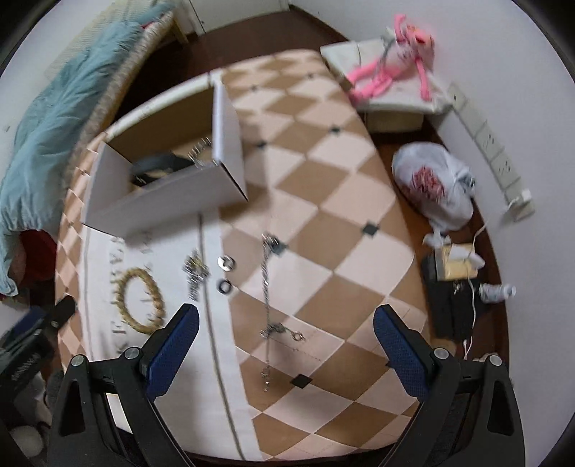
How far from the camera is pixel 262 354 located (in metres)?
0.177

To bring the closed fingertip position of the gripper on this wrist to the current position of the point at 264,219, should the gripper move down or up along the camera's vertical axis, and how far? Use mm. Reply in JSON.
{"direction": "up", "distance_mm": 60}

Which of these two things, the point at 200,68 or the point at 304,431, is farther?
the point at 200,68

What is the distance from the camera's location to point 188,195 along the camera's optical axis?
182mm

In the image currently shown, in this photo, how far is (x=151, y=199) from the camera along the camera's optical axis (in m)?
0.171

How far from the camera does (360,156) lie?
208mm

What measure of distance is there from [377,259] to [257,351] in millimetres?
132

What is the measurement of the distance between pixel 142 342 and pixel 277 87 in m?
0.371

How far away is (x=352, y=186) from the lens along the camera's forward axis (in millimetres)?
201

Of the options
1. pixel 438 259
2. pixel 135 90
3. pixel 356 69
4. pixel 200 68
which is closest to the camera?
pixel 438 259

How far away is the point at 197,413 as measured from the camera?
0.168 meters

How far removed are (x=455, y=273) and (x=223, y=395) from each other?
622 millimetres

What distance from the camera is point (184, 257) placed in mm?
211

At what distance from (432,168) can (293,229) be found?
0.511m

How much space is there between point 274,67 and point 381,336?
38.3cm

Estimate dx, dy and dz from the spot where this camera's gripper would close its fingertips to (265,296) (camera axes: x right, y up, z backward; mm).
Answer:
(-18, -9, -60)

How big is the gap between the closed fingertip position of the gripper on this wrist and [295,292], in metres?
0.058

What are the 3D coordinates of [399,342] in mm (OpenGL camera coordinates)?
(48, -41, -77)

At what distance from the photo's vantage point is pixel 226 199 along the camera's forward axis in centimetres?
20.4

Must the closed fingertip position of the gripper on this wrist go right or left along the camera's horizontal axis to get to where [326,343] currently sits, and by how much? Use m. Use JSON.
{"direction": "right", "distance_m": 0.033}

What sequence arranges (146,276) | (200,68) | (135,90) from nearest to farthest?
(146,276) < (200,68) < (135,90)

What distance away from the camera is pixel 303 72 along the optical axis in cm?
25.9

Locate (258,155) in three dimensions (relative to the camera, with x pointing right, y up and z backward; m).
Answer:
(-0.029, 0.097, -0.228)

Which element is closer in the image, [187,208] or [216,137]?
[216,137]

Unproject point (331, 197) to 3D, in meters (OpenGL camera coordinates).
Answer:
(0.044, 0.045, -0.202)

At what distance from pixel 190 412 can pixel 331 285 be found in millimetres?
202
